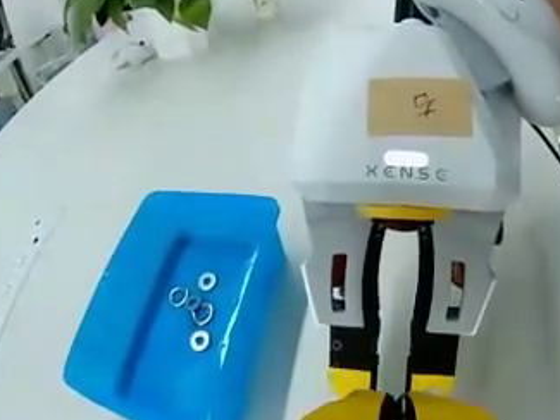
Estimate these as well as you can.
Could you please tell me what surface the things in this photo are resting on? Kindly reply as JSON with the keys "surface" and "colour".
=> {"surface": "table", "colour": "white"}
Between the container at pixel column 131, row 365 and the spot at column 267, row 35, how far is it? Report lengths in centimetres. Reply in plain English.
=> approx 60.3 centimeters
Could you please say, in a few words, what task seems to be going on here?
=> Apparently picking up small metal rings.
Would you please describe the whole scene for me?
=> A white gripper labelled XENSE, with a piece of tan tape stuck on it, is seen over a white table. Beside it is a blue tray holding a few small metal rings that look like washers or nuts. Green leaves are visible near the top left.
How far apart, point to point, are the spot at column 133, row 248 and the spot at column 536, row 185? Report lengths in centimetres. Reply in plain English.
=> Just about 35.7 centimeters.
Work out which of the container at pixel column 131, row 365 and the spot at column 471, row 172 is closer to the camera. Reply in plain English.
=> It's the spot at column 471, row 172.
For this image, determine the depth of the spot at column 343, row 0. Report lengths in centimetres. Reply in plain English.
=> It's 76.2 centimeters away.
